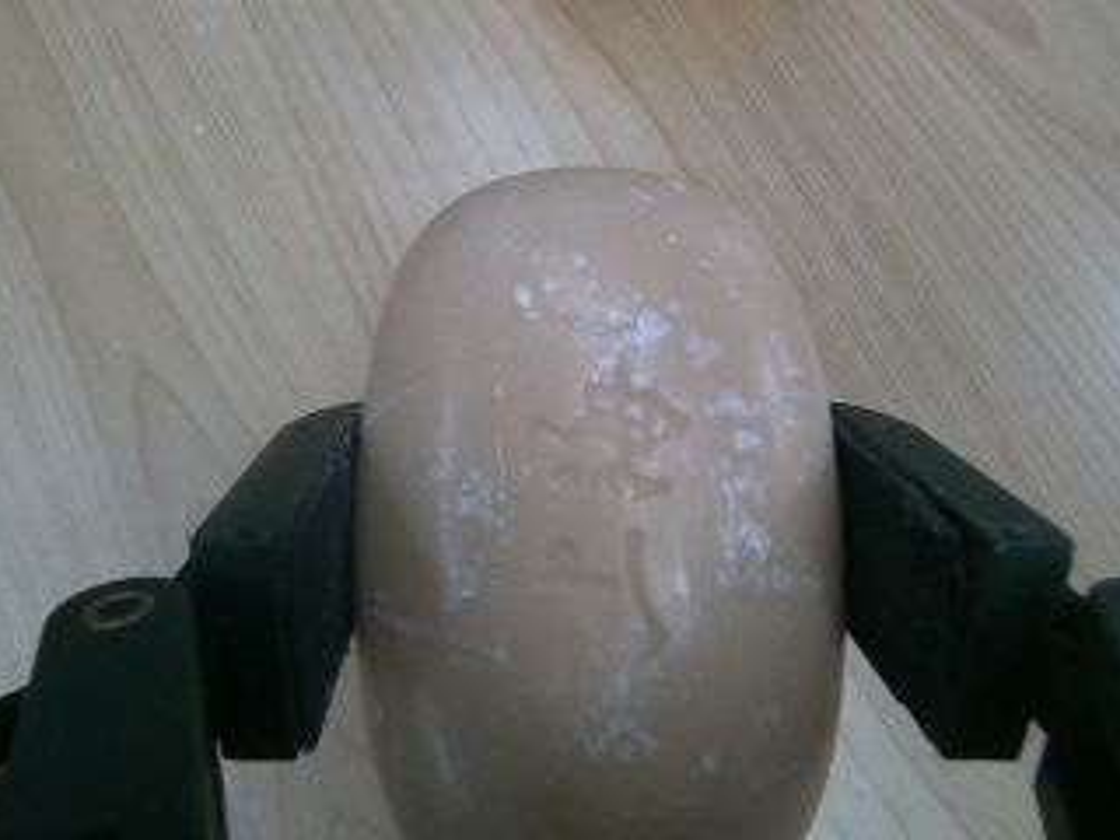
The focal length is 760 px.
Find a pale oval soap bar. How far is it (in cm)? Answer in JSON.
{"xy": [600, 519], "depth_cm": 6.8}
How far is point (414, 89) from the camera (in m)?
0.176
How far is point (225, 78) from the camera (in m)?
0.175
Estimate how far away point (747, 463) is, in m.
0.071
